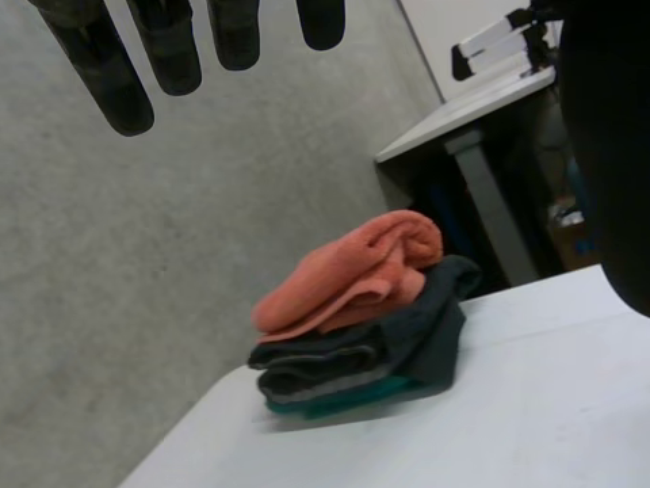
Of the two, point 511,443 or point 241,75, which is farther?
point 241,75

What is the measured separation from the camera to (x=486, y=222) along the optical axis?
1660mm

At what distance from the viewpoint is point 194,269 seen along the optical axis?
94.0 cm

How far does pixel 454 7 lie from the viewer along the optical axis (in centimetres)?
221.5

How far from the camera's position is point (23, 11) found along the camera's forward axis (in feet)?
2.696

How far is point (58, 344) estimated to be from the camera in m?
0.703

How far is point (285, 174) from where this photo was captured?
1266 mm

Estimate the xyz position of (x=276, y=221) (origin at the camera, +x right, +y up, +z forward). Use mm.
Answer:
(-105, 49, 1182)

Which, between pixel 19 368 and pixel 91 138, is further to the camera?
pixel 91 138

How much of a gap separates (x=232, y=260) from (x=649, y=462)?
80.4 cm

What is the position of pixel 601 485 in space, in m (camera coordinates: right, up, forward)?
(0.179, -0.156, 0.333)

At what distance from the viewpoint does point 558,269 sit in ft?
5.797

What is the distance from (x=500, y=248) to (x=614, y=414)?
132.7 cm

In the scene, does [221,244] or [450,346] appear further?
[221,244]

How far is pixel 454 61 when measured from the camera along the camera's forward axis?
1839 millimetres

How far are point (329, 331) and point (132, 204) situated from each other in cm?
47.2

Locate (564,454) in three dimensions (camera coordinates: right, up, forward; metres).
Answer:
(0.171, -0.151, 0.371)

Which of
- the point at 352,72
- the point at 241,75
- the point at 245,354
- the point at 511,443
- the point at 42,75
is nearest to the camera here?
the point at 511,443

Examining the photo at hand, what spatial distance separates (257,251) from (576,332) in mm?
706

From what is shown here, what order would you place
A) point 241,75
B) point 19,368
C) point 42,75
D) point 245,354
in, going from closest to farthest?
point 19,368, point 42,75, point 245,354, point 241,75

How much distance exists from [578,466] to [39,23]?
3.048 ft

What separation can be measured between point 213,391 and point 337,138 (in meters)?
0.907

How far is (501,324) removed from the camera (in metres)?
0.593
